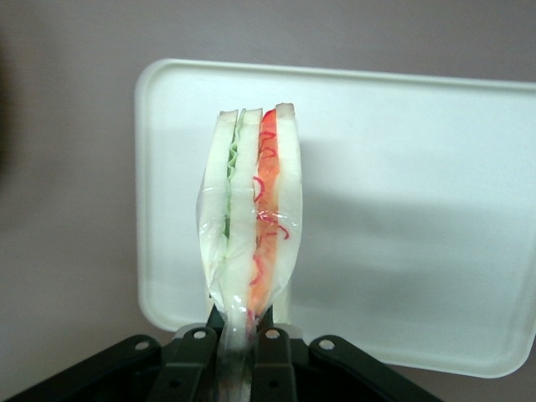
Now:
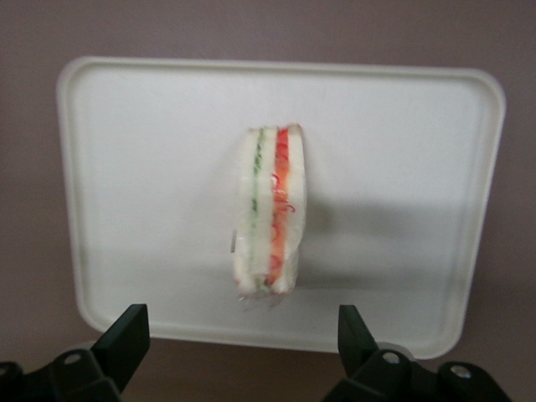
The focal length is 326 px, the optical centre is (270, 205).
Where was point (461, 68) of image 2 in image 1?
out of view
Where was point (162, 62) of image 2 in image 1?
[242, 66]
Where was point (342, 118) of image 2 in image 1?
[422, 130]
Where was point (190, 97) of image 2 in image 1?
[268, 102]
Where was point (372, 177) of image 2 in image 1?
[447, 191]
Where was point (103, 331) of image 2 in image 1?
[161, 326]
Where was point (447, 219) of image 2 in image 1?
[523, 237]
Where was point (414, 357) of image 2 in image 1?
[475, 374]
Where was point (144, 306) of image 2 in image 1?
on the gripper
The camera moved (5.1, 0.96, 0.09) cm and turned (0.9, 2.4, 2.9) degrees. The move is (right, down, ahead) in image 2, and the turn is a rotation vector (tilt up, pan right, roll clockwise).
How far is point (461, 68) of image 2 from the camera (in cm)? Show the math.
In image 1: out of view, so can't triangulate
Depth ≈ 26.0 cm
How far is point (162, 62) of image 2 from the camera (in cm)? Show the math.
In image 1: (242, 66)
Lens distortion: small
Corrected for the turn = (242, 66) rotated by (-0.9, -2.4, -2.9) degrees = (222, 73)
Parallax in x = 222 - 162 = 60 px
Pixels from centre = 222 - 270 = -48 px
Depth = (focal length * move right - pixels from centre * move ahead) / parallax = (326 * 5.1 - (-48) * 0.09) / 60 = (1662.6 - (-4.32)) / 60 = 1666.92 / 60 = 27.8 cm
